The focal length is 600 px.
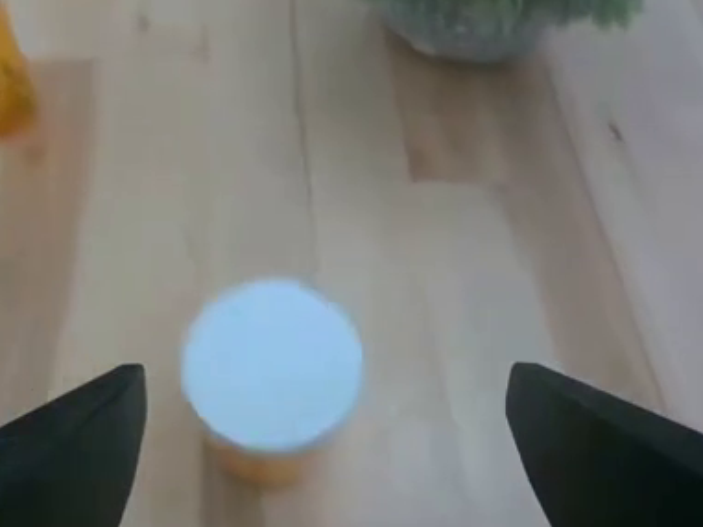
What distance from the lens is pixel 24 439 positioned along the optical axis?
68mm

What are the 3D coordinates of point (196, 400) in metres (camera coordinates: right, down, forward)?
(-0.040, 0.035, 0.149)

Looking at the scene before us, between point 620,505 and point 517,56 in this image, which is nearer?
point 620,505

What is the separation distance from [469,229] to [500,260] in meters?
0.02

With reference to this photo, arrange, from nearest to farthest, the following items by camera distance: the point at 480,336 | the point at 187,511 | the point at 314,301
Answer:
the point at 314,301 → the point at 187,511 → the point at 480,336

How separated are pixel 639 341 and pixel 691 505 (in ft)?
0.64

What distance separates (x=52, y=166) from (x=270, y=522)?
0.17m

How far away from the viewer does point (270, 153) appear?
0.27 m

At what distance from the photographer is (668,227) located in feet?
0.93

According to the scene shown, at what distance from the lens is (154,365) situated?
0.710 feet

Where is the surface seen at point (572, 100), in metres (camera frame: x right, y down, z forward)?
(0.107, -0.080, 0.313)

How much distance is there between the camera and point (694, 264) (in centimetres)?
27.6

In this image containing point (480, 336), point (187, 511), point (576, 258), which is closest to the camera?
point (187, 511)

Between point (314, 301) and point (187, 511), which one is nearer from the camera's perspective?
point (314, 301)

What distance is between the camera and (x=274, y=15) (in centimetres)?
31.4

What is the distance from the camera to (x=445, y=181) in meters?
0.28

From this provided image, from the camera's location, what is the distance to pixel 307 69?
0.30 metres

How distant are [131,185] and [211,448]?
0.393 feet

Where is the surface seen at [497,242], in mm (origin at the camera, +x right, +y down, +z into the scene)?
(60, -9, 264)

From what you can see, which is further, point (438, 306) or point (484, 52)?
point (484, 52)

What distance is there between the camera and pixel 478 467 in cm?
21.6

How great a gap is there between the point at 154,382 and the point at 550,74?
9.68 inches

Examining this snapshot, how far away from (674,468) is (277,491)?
0.15m
